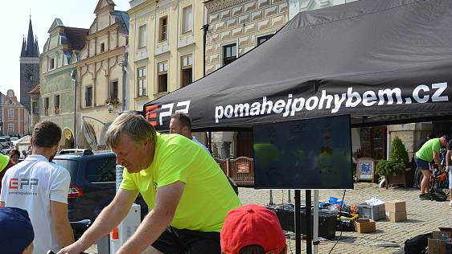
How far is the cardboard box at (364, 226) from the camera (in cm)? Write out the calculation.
Endpoints: (355, 226), (375, 226)
Real size ~ 37.8 cm
Apparent size = 375 - 355 = 20 px
Focal length ~ 520 px
Distance = focal length * real size / apparent size = 520 * 37.8 / 20 = 982.8 cm
